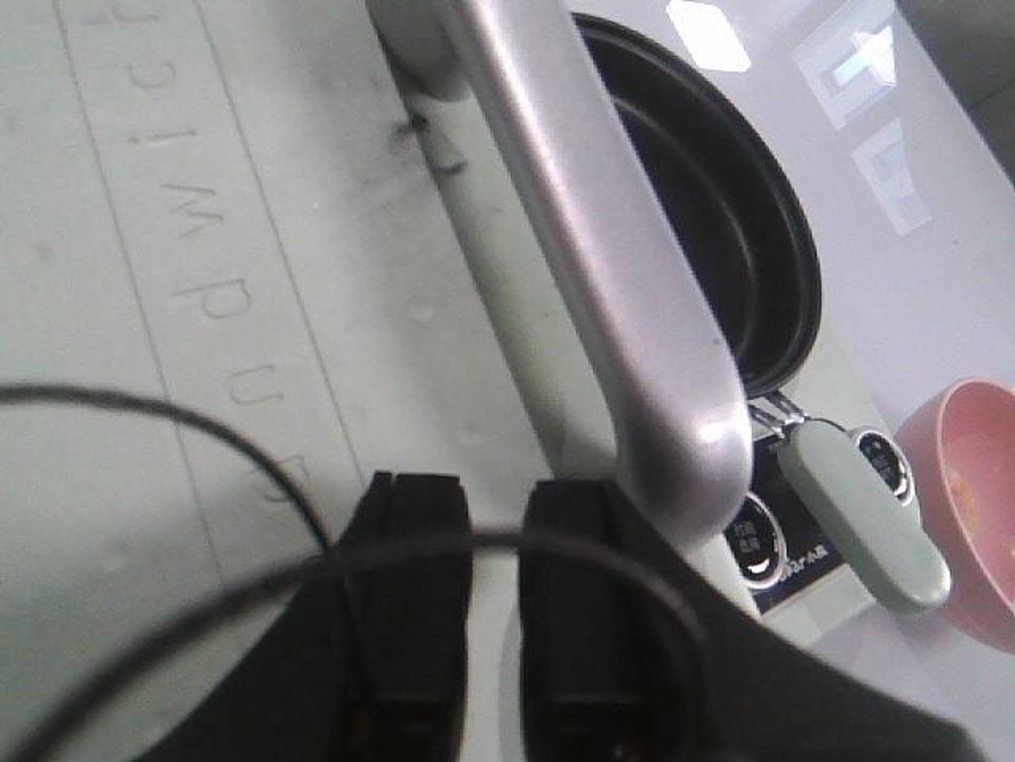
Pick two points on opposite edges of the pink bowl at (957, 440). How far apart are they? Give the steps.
True span ≈ 11.3 cm
Edge pixels: (955, 383), (955, 624)
Span in the image = 624 − 383 = 241 px
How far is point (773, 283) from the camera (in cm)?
32.8
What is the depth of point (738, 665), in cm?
7.2
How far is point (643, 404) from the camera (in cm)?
12.8
